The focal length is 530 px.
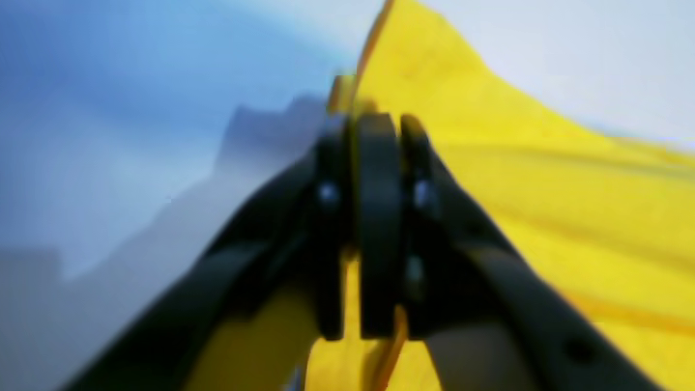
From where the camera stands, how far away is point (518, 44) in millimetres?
195

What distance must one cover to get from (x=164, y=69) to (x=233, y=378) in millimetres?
139

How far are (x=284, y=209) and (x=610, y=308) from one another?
158 millimetres

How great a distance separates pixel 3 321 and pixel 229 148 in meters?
0.10

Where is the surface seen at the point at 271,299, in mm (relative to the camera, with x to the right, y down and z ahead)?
(-12, 16, 81)

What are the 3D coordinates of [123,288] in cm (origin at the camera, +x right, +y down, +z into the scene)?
(-7.7, 3.2, 18.6)

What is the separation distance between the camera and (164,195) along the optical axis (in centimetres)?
18.5

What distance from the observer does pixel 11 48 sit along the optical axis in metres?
0.18

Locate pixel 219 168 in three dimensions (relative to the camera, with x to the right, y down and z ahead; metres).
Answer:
(-0.045, -0.010, 0.186)

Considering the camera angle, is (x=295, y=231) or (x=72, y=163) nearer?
(x=295, y=231)

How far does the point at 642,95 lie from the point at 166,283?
0.19 metres

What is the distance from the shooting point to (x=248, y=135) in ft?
0.61

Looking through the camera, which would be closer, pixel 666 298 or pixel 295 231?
pixel 295 231

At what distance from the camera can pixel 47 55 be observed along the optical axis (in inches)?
7.09

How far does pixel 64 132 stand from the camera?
0.596ft

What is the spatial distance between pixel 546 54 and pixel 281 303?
158 millimetres

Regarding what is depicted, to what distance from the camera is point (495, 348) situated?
0.232 feet

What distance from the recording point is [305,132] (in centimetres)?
18.9

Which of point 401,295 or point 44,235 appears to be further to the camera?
point 44,235

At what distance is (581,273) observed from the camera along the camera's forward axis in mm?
194

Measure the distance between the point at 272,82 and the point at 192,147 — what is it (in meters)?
0.04
